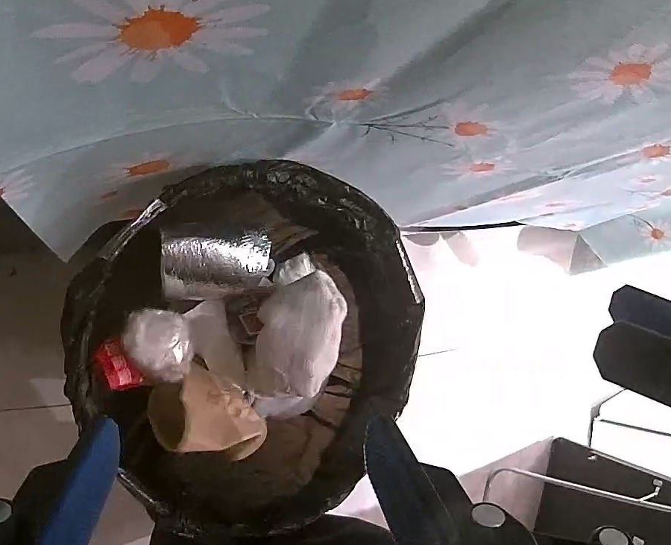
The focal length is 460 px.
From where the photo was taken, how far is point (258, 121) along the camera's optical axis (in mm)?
218

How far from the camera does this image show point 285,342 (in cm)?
32.0

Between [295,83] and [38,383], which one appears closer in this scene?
[295,83]

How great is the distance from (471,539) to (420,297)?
26.8 cm

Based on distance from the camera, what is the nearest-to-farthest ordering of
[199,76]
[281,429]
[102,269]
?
[199,76], [102,269], [281,429]

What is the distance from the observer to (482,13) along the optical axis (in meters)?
0.125

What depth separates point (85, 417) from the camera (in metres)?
0.223

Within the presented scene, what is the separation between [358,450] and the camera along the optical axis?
33.4 centimetres

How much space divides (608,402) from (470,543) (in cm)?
162.4

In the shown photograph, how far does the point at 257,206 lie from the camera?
0.320 m

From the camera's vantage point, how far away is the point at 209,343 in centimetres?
34.5

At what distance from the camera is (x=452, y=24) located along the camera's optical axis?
0.134m

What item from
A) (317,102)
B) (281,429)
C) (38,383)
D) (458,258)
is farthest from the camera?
(458,258)

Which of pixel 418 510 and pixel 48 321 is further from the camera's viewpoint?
pixel 48 321

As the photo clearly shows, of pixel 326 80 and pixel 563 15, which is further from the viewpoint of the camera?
pixel 326 80

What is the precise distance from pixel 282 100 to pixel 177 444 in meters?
0.236

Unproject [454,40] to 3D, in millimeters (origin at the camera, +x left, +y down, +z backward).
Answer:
(-45, -81, -145)

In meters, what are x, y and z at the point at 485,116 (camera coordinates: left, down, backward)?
(-0.079, -0.079, -0.217)

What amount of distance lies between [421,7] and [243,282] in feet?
0.821

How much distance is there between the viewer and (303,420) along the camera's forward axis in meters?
0.374

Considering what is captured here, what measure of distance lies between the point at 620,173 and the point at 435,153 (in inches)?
6.89

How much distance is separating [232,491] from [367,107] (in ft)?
0.904

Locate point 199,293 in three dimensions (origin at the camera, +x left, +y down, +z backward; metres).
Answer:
(0.101, 0.015, -0.334)
